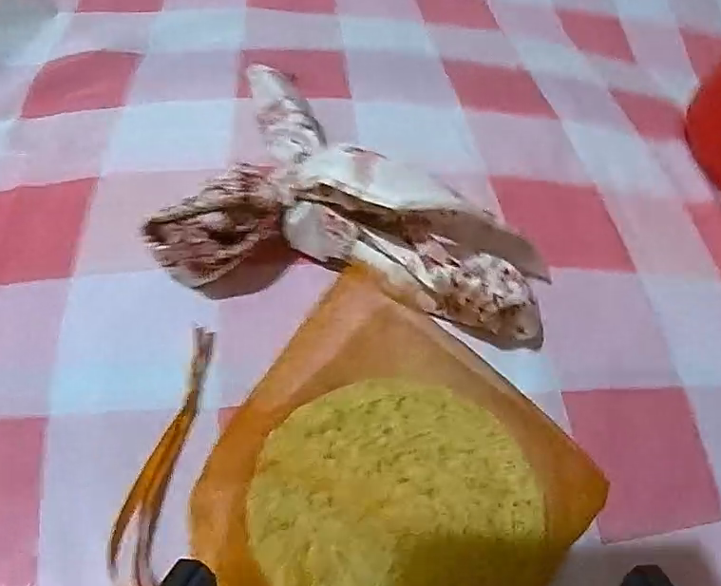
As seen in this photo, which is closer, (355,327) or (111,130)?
(355,327)

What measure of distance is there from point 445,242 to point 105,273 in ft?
0.399

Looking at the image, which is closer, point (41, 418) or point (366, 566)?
point (366, 566)

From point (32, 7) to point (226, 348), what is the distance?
0.290 metres

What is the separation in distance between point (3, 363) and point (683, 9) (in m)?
0.543

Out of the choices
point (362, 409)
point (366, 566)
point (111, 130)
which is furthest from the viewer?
point (111, 130)

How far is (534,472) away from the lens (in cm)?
15.3

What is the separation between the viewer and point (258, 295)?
0.202 m

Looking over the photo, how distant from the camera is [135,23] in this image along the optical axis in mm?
320

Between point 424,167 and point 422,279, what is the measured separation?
0.296 ft

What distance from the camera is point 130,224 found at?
21.8 cm

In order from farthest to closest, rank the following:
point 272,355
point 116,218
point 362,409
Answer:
point 116,218 > point 272,355 > point 362,409

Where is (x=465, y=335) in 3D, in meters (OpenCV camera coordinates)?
(0.036, 0.015, 0.200)

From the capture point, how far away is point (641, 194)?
0.275 m

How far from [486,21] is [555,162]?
0.542ft

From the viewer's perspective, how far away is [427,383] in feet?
0.546

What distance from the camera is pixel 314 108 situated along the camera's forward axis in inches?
10.92

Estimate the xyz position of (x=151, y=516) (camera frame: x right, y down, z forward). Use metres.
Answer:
(-0.061, 0.061, 0.150)

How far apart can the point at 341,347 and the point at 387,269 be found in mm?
32

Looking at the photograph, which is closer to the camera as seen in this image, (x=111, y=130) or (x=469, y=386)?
(x=469, y=386)

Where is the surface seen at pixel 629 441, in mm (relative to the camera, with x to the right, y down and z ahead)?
(93, 49, 183)

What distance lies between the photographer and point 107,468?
0.158 metres

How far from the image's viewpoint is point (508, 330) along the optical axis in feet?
0.637
